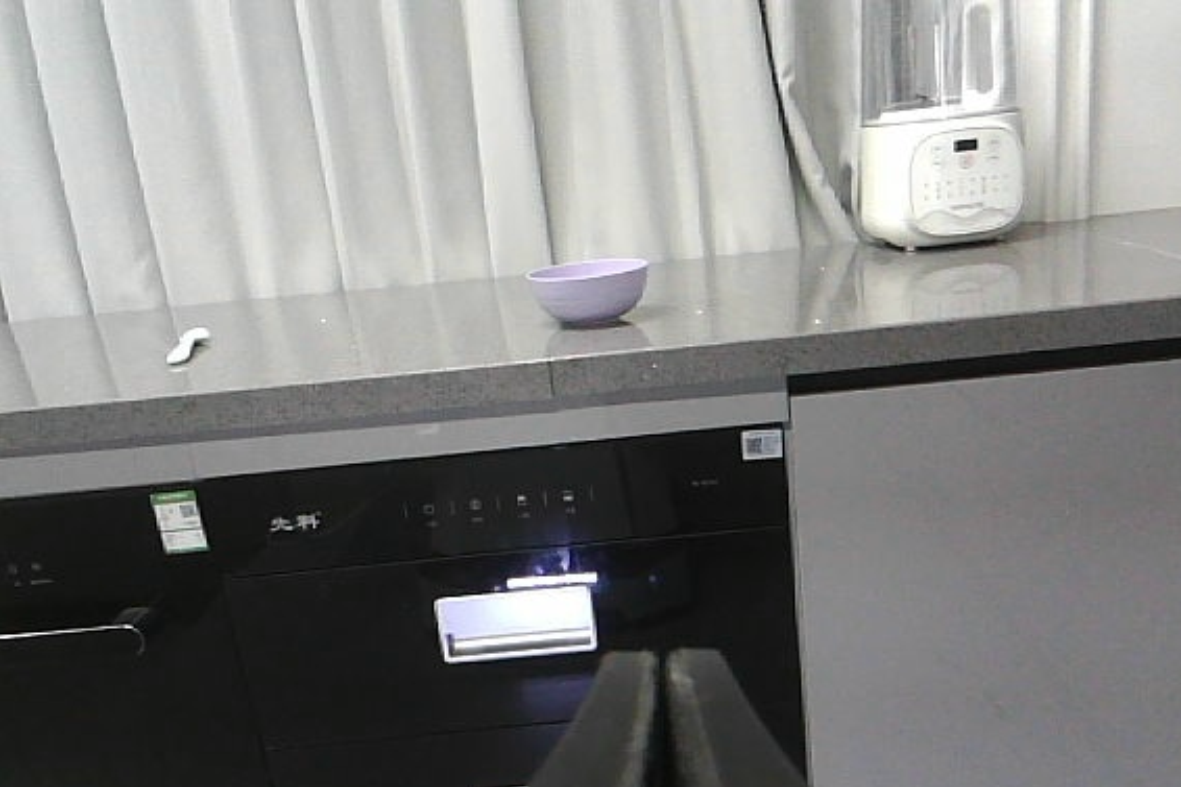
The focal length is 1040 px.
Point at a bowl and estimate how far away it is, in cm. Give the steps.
Location: (597, 291)
Endpoints: (538, 298), (643, 285)
Apparent span = √((643 - 538)² + (298 - 285)²) = 106 px
Physical span ≈ 11.3 cm
Depth = focal length · physical span / apparent span = 1040 · 11.3 / 106 = 110.9 cm
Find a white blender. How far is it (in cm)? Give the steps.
Location: (942, 120)
Endpoints: (862, 125), (1019, 125)
Apparent span = 1019 - 862 = 157 px
Physical span ≈ 20.1 cm
Depth = focal length · physical span / apparent span = 1040 · 20.1 / 157 = 133.1 cm
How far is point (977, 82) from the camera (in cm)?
136.5
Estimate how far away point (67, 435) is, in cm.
101.3
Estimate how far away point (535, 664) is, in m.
1.114
